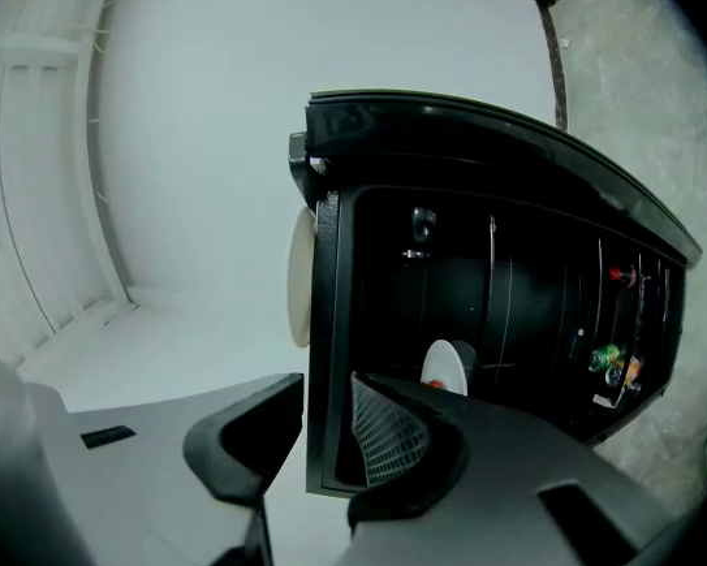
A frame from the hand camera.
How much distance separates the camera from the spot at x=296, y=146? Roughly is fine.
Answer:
12 centimetres
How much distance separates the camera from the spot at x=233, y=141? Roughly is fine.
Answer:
58 centimetres
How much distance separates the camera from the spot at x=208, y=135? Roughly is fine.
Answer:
56 centimetres
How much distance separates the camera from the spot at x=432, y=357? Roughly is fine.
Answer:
30 centimetres
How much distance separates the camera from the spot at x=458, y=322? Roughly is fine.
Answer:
45 centimetres
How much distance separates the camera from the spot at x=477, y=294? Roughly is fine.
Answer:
44 centimetres
